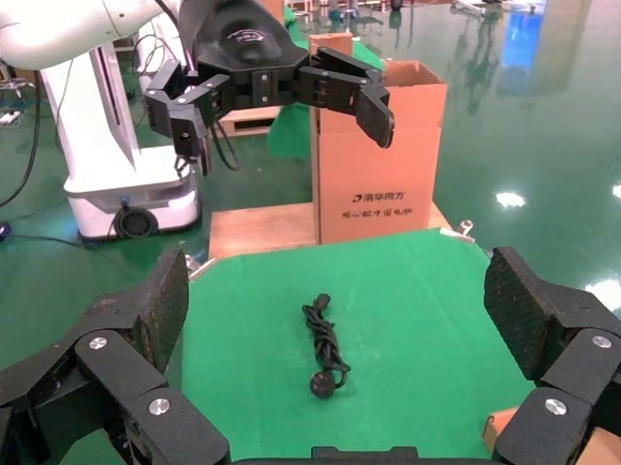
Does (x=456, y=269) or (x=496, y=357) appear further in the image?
(x=456, y=269)

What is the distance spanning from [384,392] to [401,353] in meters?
0.083

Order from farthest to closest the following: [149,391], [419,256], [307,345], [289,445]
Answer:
[419,256]
[307,345]
[289,445]
[149,391]

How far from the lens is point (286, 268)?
0.910 metres

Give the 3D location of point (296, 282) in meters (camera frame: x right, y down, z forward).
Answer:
(-0.026, 0.093, 0.875)

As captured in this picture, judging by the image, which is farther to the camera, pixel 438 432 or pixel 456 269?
pixel 456 269

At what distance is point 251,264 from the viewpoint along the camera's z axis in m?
0.927

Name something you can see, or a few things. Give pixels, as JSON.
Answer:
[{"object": "wooden board", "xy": [265, 227]}, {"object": "tall cardboard carton", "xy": [378, 154]}, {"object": "twisted power cord", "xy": [325, 347]}]

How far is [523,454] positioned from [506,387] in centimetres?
66.4

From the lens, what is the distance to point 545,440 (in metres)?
0.073

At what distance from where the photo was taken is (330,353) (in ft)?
2.345

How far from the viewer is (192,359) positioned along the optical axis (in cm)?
72.3

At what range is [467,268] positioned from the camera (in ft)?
2.926

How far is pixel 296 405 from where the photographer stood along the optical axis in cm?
64.7

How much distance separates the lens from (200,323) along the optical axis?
79.0 centimetres

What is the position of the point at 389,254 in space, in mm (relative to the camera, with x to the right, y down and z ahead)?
(159, 44, 936)

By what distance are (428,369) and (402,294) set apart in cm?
17.0

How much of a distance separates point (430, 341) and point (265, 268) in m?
0.343
